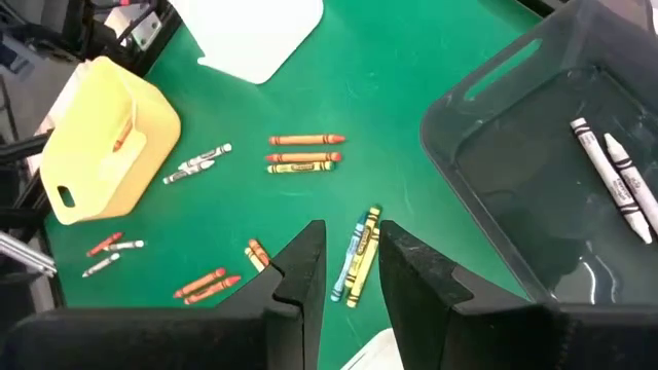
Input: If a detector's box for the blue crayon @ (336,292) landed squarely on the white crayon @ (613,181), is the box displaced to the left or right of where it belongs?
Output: right
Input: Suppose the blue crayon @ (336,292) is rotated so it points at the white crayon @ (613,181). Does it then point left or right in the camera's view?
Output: right
